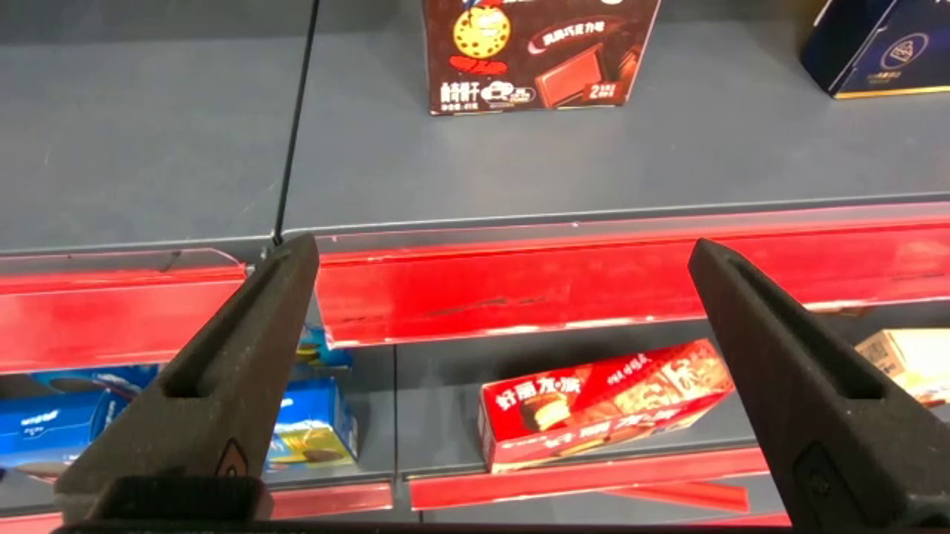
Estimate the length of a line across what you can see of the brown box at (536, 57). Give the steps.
True span ≈ 8.9 cm
Edges: (426, 57), (643, 57)
Apparent span = 643 − 426 = 217 px
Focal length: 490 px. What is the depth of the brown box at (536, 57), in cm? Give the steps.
Depth = focal length × true span ÷ apparent span = 490 × 8.9 ÷ 217 = 20.1 cm
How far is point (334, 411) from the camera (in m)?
0.431
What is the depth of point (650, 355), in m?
0.473
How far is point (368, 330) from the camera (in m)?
0.188
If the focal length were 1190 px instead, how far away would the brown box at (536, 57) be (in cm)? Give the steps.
Depth = focal length × true span ÷ apparent span = 1190 × 8.9 ÷ 217 = 48.8 cm
